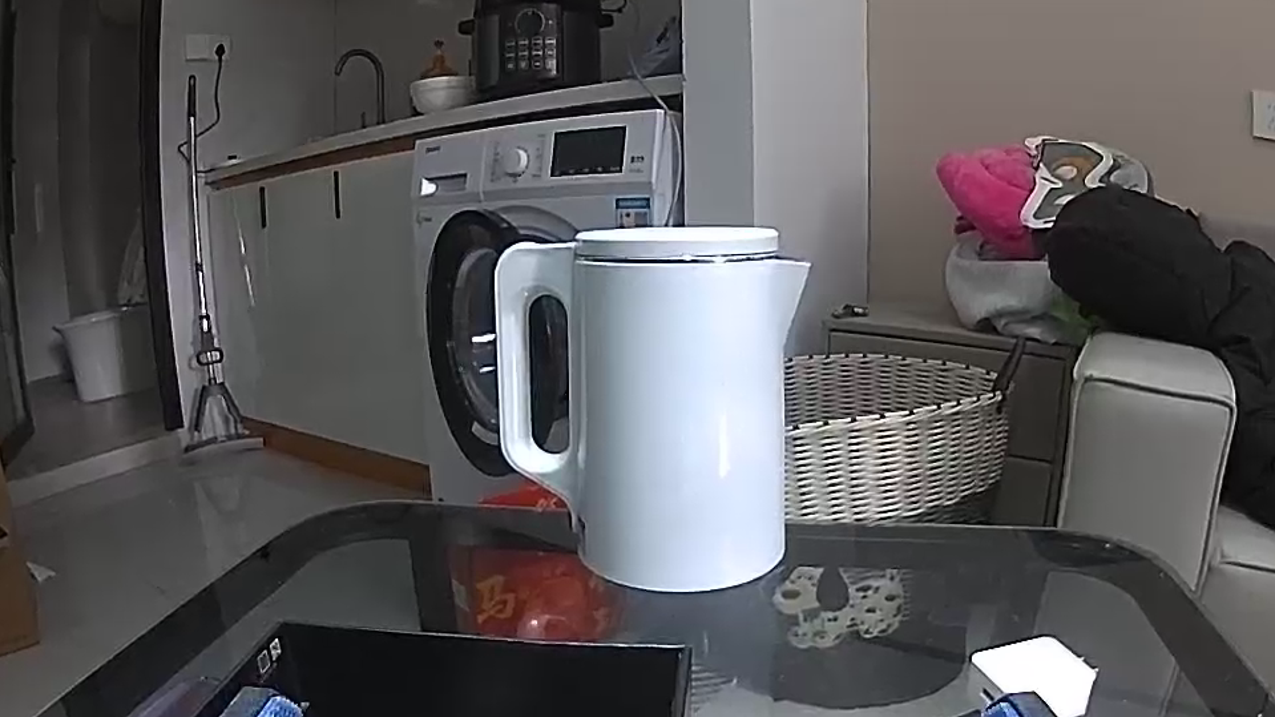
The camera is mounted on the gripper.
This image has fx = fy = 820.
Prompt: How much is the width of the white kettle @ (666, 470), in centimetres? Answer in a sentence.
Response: For the white kettle @ (666, 470), the width is 19.5 cm.

